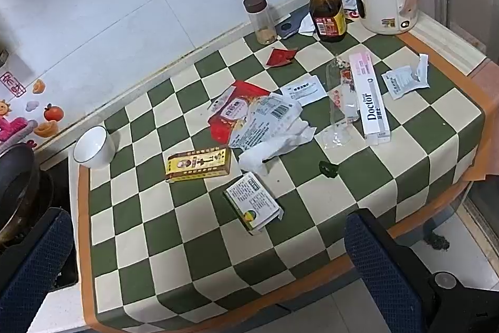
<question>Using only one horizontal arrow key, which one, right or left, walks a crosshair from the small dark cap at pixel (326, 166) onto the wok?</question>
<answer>left</answer>
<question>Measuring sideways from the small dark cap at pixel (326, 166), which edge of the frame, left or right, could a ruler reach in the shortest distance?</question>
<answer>right</answer>
